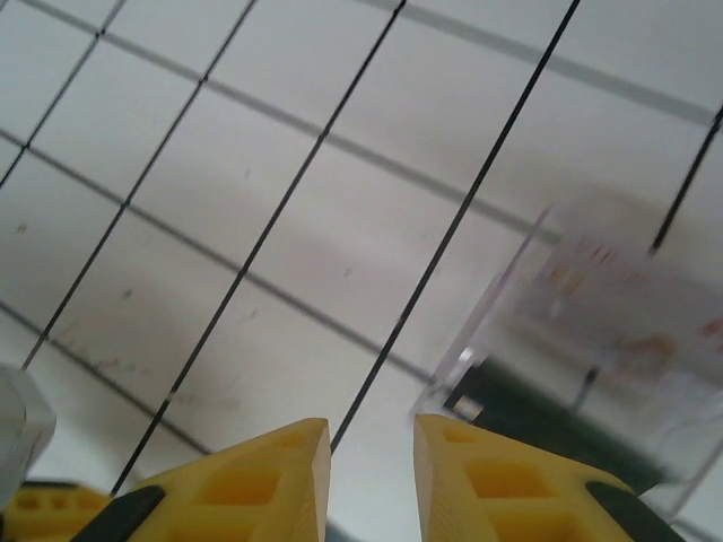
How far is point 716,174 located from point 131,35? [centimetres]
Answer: It comes to 39 cm.
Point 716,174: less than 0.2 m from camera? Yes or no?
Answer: No
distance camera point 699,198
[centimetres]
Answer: Roughly 24 cm from the viewpoint.
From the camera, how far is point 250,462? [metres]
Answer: Close to 0.07 m.
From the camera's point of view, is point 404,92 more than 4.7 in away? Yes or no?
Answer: Yes
